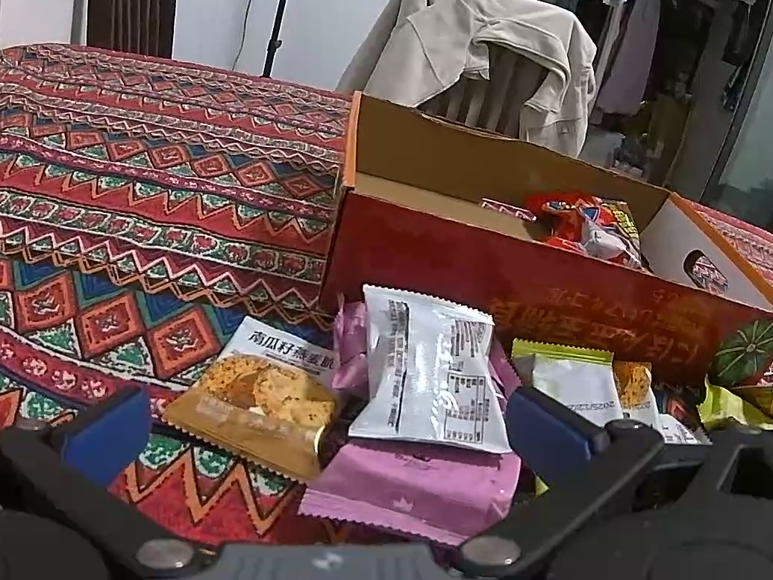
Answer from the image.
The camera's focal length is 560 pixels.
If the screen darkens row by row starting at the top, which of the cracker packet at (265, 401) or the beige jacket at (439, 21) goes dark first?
the beige jacket
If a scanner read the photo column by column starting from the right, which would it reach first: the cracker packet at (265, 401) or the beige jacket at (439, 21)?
the beige jacket
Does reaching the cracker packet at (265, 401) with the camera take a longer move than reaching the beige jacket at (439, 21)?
no
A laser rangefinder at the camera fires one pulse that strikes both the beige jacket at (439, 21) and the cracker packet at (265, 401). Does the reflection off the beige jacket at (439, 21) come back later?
yes
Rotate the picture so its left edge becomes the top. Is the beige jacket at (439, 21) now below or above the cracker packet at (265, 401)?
below
